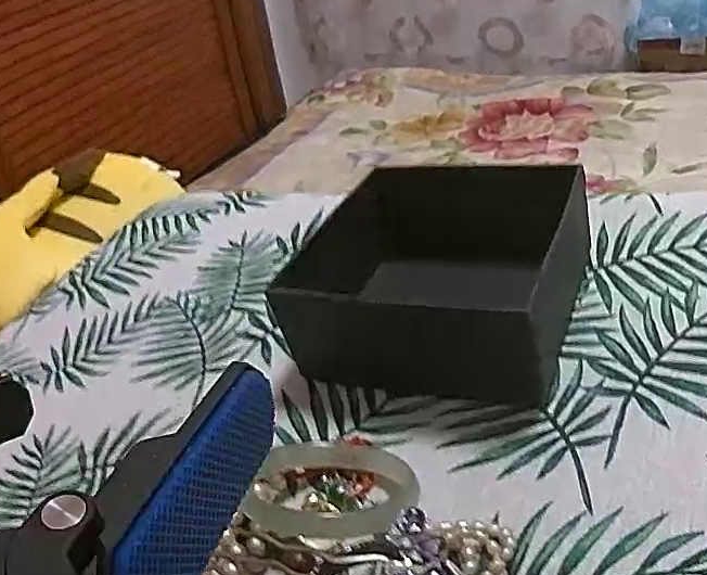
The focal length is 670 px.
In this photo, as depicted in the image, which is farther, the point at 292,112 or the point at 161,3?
the point at 292,112

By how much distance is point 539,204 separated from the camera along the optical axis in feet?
1.167

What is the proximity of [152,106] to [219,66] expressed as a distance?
0.238 m

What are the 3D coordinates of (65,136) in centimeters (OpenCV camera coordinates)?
(-51.4, -23.4, 106.9)

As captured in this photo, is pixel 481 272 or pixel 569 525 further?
pixel 481 272

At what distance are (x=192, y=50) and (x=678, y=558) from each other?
1.362 m

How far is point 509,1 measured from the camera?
79.70 inches

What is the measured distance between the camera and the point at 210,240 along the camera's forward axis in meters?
0.507

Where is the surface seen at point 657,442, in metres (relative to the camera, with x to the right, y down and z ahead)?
(0.118, 0.066, 0.246)

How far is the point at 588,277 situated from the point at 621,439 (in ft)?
0.384

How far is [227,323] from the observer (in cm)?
40.5

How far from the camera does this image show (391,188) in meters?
0.394

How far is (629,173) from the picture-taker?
1.007 m

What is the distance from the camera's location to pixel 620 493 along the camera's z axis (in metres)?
0.234

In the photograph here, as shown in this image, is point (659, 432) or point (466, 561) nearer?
point (466, 561)

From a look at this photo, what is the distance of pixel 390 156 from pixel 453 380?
1.023 metres

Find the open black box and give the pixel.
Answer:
(440, 290)

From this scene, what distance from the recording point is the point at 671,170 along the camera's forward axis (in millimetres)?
985
